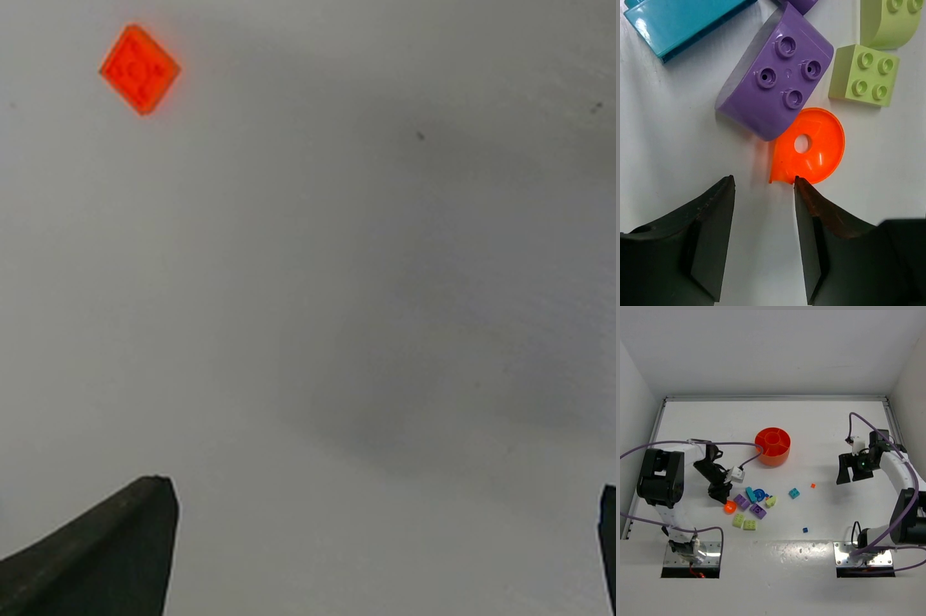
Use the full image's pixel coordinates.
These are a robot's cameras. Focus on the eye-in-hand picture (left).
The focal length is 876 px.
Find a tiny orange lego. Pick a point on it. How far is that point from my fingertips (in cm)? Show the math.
Where the fingertips would meet: at (385, 496), depth: about 14.9 cm
Tiny orange lego: at (138, 67), depth: about 22.1 cm
Ahead = object depth - fingertip depth = 22.1 - 14.9 = 7.2 cm
Right of the fingertips: about -6.4 cm
Down from the fingertips: about -9.8 cm
Distance = sqrt(ahead^2 + right^2 + down^2) = sqrt(7.2^2 + (-6.4)^2 + (-9.8)^2) = 13.7 cm
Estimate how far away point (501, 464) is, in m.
0.236
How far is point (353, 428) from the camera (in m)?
0.247
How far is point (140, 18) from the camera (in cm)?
21.6
